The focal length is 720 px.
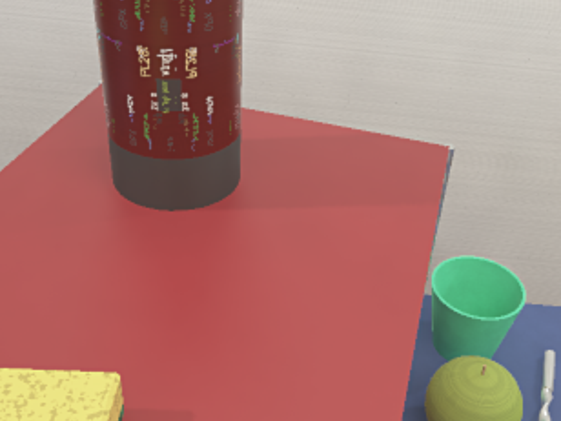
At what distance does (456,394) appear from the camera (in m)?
0.577

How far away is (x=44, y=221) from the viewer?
1.551 feet

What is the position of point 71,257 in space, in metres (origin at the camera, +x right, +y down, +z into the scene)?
(-0.123, 0.028, 0.445)

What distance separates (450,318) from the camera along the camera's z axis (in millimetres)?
655

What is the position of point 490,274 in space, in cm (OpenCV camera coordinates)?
(21.1, 6.4, 70.7)

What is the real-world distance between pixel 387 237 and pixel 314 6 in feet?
1.793

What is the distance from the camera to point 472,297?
2.380 ft

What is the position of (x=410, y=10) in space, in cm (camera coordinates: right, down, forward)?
(16.9, -26.0, 92.8)

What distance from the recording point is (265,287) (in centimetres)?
43.0

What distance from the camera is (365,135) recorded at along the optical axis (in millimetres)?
582

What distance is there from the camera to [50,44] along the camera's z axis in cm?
101.3

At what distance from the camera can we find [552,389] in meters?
0.660

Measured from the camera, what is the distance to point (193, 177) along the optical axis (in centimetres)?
47.5
